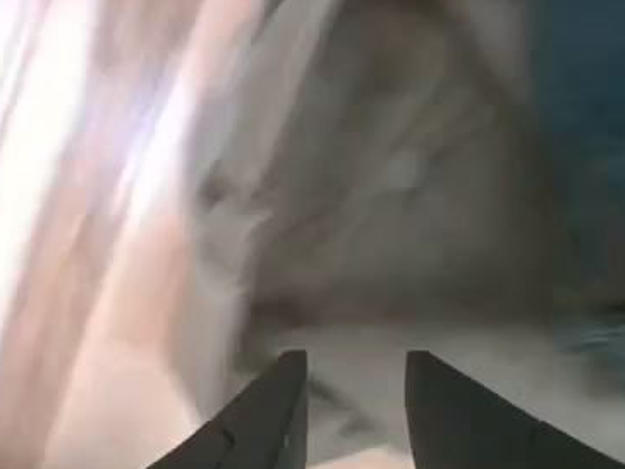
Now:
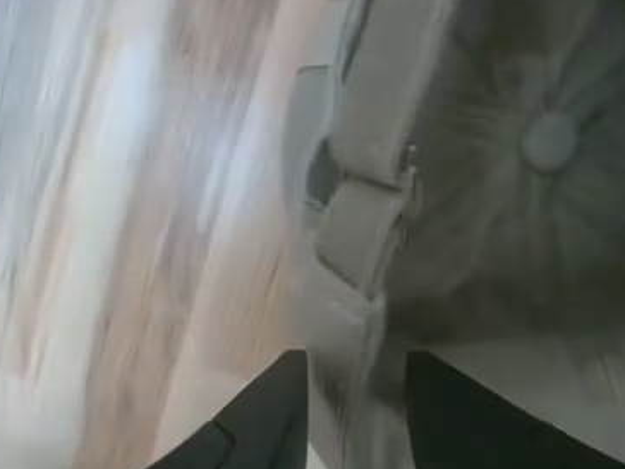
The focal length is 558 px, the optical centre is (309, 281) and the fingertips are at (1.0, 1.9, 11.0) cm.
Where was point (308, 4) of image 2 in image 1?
[218, 32]
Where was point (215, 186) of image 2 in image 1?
[128, 181]
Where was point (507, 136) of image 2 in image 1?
[368, 165]
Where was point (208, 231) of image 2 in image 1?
[119, 221]
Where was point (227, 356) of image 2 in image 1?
[129, 330]
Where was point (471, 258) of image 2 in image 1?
[334, 260]
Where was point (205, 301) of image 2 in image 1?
[112, 282]
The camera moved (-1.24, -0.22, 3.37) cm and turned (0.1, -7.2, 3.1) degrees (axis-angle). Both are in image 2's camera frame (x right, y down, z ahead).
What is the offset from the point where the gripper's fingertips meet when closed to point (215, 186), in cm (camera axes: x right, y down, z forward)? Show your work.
In image 1: (128, 181)
Lens distortion: small
With the camera's turn undone = (128, 181) rotated by (-0.1, 7.2, -3.1) degrees = (198, 193)
Parallax in x = 198 − 215 = -17 px
Pixels from centre = 198 − 309 = -111 px
Depth = (focal length × move right − pixels from centre × move ahead) / parallax = (558 × (-1.24) − (-111) × 3.37) / (-17) = (-691.92 − (-374.07)) / (-17) = -317.85 / (-17) = 18.7 cm
Right of the camera = (x − centre x) × depth / focal length = (215 − 309) × 18.7 / 558 = -3.2 cm
Down from the camera = (y − centre y) × depth / focal length = (186 − 281) × 18.7 / 558 = -3.2 cm
Offset = (right, down, depth) − fingertips = (-3.2, -3.2, 18.7) − (1.0, 1.9, 11.0) = (-4.2, -5.1, 7.7) cm
Is that point where the fingertips would close? no
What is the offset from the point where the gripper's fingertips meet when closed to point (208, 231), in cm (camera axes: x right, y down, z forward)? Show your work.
In image 1: (119, 221)
Lens distortion: small
With the camera's turn undone = (119, 221) rotated by (-0.1, 7.2, -3.1) degrees = (192, 232)
Parallax in x = 192 − 208 = -16 px
Pixels from centre = 192 − 309 = -117 px
Depth = (focal length × move right − pixels from centre × move ahead) / parallax = (558 × (-1.24) − (-117) × 3.37) / (-16) = (-691.92 − (-394.29)) / (-16) = -297.63 / (-16) = 18.6 cm
Right of the camera = (x − centre x) × depth / focal length = (208 − 309) × 18.6 / 558 = -3.4 cm
Down from the camera = (y − centre y) × depth / focal length = (231 − 281) × 18.6 / 558 = -1.7 cm
Offset = (right, down, depth) − fingertips = (-3.4, -1.7, 18.6) − (1.0, 1.9, 11.0) = (-4.4, -3.6, 7.6) cm
Is that point where the fingertips would close? no
